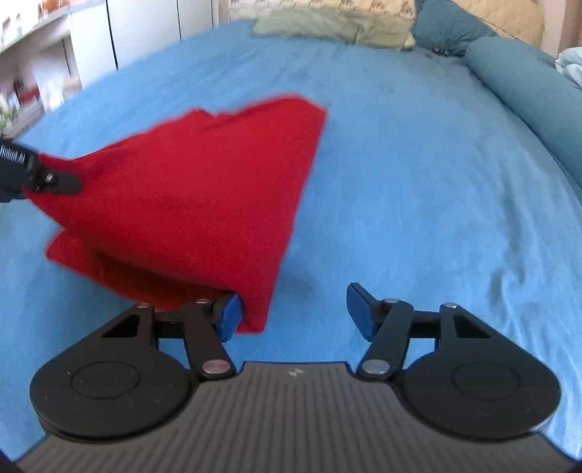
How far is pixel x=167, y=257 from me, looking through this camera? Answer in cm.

13.0 centimeters

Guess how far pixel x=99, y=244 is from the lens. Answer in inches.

5.1 inches

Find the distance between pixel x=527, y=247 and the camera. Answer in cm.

22.7 centimeters

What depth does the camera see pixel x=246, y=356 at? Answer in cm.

14.7 centimeters

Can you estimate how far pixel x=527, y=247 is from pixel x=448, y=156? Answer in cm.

17.3 centimeters

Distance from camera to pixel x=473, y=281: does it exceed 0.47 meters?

Nope

